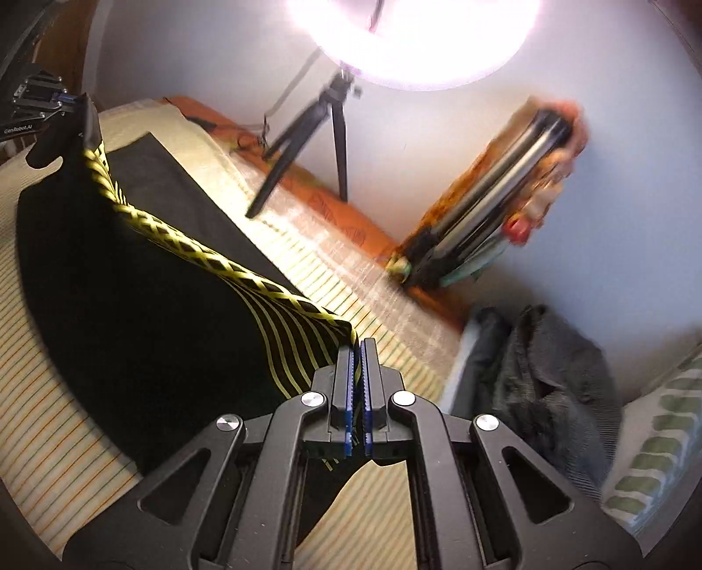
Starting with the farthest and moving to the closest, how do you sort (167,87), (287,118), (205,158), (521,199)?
(167,87) > (287,118) > (205,158) > (521,199)

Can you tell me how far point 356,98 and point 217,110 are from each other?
32.2 centimetres

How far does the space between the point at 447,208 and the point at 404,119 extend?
133 mm

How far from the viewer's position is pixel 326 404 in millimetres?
77

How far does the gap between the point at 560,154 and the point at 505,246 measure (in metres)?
0.132

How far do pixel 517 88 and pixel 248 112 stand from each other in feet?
1.448

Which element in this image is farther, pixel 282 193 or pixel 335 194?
pixel 335 194

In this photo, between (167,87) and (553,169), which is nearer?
(553,169)

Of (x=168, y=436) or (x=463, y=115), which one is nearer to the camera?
(x=168, y=436)

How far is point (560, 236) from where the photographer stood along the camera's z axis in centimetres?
28.4

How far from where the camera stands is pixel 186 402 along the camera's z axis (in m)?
0.144

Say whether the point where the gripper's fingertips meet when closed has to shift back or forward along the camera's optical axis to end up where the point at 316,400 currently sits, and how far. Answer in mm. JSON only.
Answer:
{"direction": "back", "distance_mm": 52}

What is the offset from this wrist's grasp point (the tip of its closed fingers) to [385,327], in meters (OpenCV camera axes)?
(0.035, 0.017, 0.158)

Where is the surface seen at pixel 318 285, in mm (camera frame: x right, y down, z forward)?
(-35, 7, 279)

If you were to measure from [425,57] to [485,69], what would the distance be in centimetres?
7.6

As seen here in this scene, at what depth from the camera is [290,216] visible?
323 millimetres

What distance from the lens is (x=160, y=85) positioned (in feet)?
1.473

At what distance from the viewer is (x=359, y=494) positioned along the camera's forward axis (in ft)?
0.542

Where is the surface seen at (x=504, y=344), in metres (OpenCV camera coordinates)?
(0.180, 0.078, 0.277)

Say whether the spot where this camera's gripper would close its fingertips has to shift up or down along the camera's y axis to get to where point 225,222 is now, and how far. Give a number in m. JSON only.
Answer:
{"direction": "up", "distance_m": 0.097}

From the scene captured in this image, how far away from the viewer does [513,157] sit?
0.781 ft

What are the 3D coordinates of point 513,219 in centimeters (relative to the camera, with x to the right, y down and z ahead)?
(17.7, -6.5, 25.3)

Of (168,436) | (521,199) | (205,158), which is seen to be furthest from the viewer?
(205,158)

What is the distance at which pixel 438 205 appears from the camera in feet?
1.105

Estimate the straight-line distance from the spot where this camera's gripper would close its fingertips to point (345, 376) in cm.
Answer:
3.8

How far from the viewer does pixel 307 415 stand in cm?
7.1

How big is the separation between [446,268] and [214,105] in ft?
1.788
